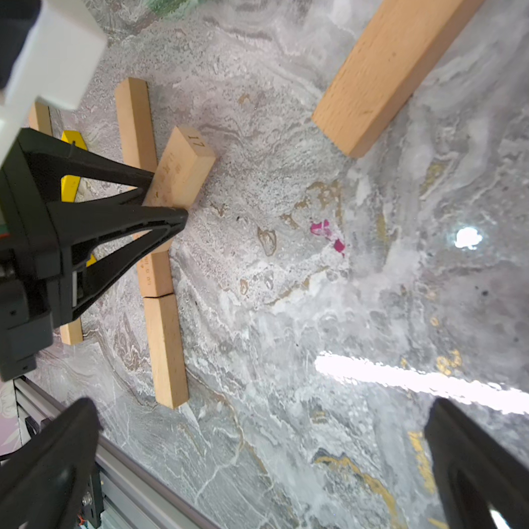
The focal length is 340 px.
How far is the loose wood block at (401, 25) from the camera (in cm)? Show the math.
Actual size: about 2.7 cm
Edge pixels: (378, 8), (442, 56)
Apparent size = sqrt((442 - 378)^2 + (56 - 8)^2) = 80 px
Distance = focal length * actual size / apparent size = 340 * 2.7 / 80 = 11.5 cm
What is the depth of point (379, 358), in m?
0.149
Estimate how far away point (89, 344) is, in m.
0.383
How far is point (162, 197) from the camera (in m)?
0.199
